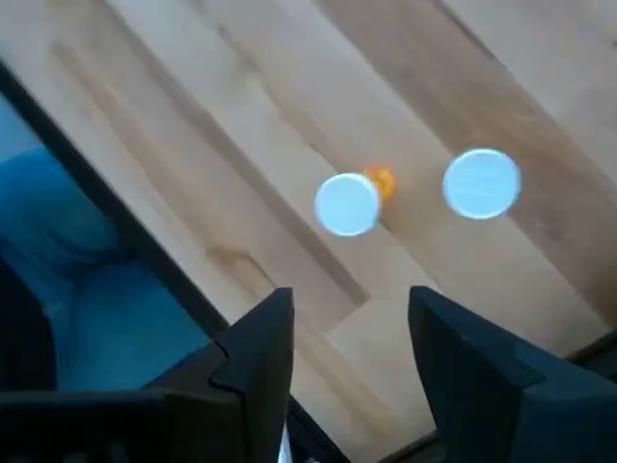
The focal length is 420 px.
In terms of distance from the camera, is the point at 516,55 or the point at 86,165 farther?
the point at 86,165

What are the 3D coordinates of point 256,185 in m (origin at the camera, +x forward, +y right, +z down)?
(0.259, -0.032, -0.028)

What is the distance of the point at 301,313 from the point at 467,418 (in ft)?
0.649

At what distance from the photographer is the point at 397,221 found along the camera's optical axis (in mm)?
234

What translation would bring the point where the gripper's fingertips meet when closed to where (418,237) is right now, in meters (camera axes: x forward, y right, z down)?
(0.124, 0.049, -0.015)

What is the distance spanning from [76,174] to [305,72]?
0.612ft

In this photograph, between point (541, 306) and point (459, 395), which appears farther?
point (541, 306)

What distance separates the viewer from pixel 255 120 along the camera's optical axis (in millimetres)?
249

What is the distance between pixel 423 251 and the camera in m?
0.234

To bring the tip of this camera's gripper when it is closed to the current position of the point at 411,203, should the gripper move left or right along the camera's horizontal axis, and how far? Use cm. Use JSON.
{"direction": "right", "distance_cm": 4.5}

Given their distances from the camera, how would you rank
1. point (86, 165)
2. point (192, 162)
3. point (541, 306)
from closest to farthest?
point (541, 306) < point (192, 162) < point (86, 165)

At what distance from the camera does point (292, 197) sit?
0.253 meters

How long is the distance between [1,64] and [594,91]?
37.6cm

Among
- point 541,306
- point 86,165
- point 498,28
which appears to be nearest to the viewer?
point 498,28

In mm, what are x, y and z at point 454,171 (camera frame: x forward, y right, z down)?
(157, 56, -23)

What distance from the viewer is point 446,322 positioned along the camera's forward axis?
82 millimetres

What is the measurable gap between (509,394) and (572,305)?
0.616ft

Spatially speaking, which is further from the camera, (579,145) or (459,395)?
(579,145)

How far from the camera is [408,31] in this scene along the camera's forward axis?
20.8 centimetres

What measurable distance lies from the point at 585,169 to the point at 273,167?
0.541 feet

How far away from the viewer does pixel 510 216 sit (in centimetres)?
21.3

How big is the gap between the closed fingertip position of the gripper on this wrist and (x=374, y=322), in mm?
152

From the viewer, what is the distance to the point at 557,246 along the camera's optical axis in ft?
0.685

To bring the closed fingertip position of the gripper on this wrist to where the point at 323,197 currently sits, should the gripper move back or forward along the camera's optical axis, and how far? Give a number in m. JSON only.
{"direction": "forward", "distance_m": 0.069}

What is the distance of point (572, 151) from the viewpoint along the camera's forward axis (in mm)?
196

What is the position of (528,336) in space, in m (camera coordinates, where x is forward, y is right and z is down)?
(0.225, 0.122, 0.058)
